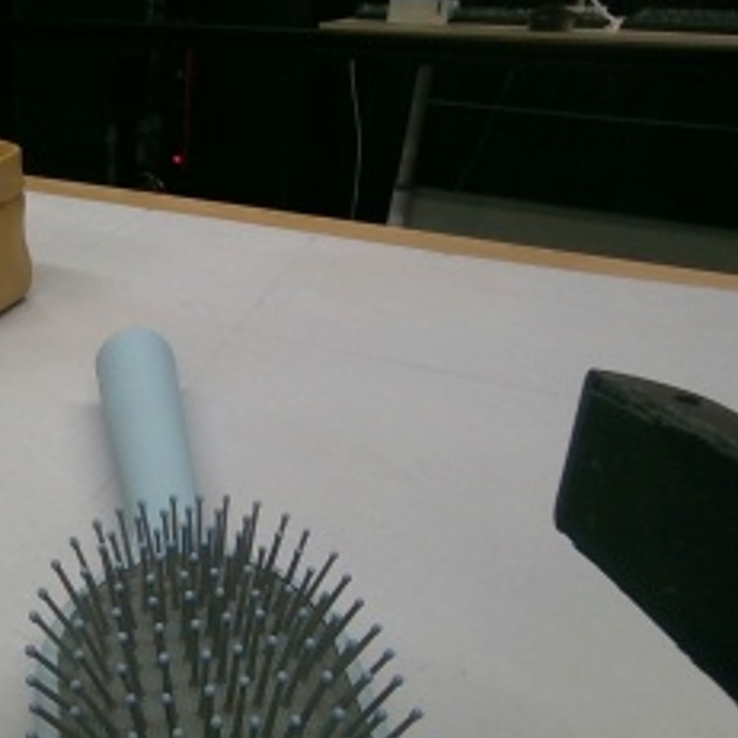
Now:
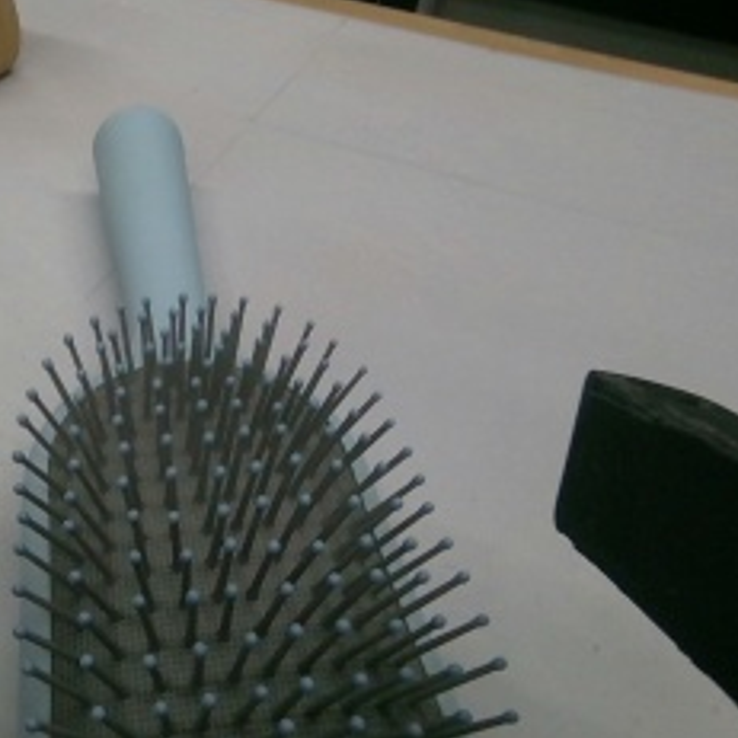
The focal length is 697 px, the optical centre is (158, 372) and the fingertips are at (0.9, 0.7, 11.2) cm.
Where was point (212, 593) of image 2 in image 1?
out of view
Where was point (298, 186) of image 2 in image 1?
[279, 387]
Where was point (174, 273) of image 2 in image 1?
[169, 475]
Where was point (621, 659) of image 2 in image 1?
out of view
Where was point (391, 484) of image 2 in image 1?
[368, 658]
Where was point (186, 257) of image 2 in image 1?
[180, 460]
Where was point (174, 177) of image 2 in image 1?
[166, 388]
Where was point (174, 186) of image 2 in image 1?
[167, 397]
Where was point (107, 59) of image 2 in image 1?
[107, 284]
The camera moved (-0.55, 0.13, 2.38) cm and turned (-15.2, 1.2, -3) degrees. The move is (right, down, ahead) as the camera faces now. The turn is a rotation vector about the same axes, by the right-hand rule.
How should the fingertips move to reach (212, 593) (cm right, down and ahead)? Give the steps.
In image 1: out of view, so can't triangulate
Depth ≈ 9.4 cm
Right of the camera = (x - centre x) · depth / focal length = (212 - 158) · 9.4 / 697 = 0.7 cm
Down from the camera = (y - centre y) · depth / focal length = (593 - 372) · 9.4 / 697 = 3.0 cm
From the fingertips = (right, down, depth) - fingertips = (0.7, 3.0, 9.4) - (0.9, 0.7, 11.2) = (-0.2, 2.3, -1.8) cm
Would closing now pinch that exact spot? maybe
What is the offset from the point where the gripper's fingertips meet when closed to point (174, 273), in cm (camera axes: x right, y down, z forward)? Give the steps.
In image 1: (169, 475)
Lens distortion: small
Corrected for the turn = (169, 475) rotated by (15.2, -1.2, 3) degrees = (154, 289)
Disparity in x = 154 - 174 = -20 px
Pixels from centre = 154 - 158 = -4 px
Depth = (focal length · move right - pixels from centre · move ahead) / disparity = (697 · (-0.55) - (-4) · 2.38) / (-20) = (-383.35 - (-9.52)) / (-20) = -373.83 / (-20) = 18.7 cm
Right of the camera = (x - centre x) · depth / focal length = (174 - 158) · 18.7 / 697 = 0.4 cm
Down from the camera = (y - centre y) · depth / focal length = (273 - 372) · 18.7 / 697 = -2.7 cm
From the fingertips = (right, down, depth) - fingertips = (0.4, -2.7, 18.7) - (0.9, 0.7, 11.2) = (-0.5, -3.4, 7.5) cm
Would closing now pinch that exact spot? no
